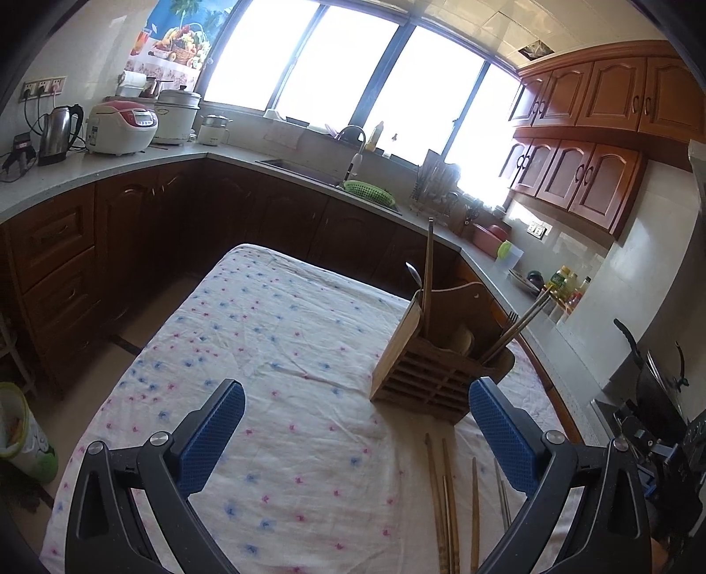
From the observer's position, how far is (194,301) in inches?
13.80

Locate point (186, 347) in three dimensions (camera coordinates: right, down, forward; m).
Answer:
(-0.207, 0.055, 0.279)

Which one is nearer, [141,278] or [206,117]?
[141,278]

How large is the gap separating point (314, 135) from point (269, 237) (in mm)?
785

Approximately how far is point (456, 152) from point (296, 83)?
1294 mm

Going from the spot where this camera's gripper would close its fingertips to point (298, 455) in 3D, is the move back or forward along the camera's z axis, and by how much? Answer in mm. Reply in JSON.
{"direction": "forward", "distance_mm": 107}

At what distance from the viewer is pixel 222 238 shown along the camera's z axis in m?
1.302

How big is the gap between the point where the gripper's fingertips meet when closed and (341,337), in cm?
29.7

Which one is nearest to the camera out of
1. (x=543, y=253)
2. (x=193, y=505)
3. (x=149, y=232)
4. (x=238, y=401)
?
(x=238, y=401)

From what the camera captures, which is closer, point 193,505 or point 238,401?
point 238,401

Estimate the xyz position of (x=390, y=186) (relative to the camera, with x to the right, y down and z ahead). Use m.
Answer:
(0.215, -0.754, 1.649)

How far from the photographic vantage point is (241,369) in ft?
0.971

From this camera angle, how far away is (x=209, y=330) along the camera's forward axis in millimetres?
320

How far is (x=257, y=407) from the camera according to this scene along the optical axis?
264 millimetres

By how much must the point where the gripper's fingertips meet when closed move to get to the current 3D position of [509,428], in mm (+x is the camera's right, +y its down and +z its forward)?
(49, 6, -60)

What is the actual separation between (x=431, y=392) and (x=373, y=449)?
4.15 inches

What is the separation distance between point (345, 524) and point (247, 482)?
99mm

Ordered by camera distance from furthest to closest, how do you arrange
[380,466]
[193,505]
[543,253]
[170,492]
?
[543,253], [380,466], [193,505], [170,492]

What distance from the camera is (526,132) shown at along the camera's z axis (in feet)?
4.089

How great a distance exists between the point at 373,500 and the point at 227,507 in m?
0.143

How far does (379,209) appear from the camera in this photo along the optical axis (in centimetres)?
123.9

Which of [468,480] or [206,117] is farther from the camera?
[206,117]

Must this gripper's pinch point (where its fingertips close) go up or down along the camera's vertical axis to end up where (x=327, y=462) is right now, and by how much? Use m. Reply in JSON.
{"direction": "down", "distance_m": 0.129}

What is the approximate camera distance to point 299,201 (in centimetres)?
122.0

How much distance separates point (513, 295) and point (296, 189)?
1.075 m

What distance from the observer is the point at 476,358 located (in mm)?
341

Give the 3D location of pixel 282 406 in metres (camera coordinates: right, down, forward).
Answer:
(-0.084, 0.116, 0.280)
